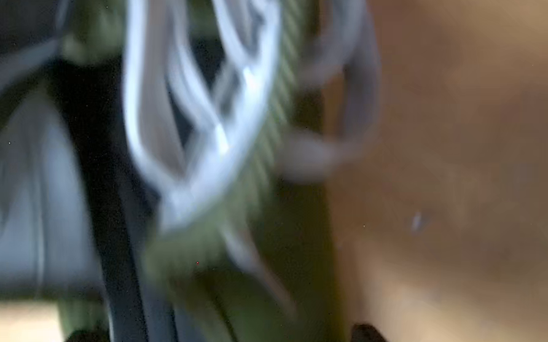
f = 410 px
From this vantage point, how far off is point [413, 97]? Reply in plain English. 14.1 cm from the camera.
Estimate the distance between the camera and point [491, 44]. Reply in plain English. Close to 13.8 cm.
Depth estimate for point [480, 39], please. Reply in plain English. 13.8 cm, roughly.
How far away does point [540, 5] sit from the point where this was shot? Reply in plain English. Point [540, 5] sits about 13.6 cm away.
depth from camera for point [483, 194]
Reply in plain English. 14.2 cm.
Looking at this photo, what's the depth of point [396, 96]? Reply in plain English. 14.2 cm.
What's the distance to point [341, 180] from the camera position? Reply in plain English. Somewhere near 14.6 cm.
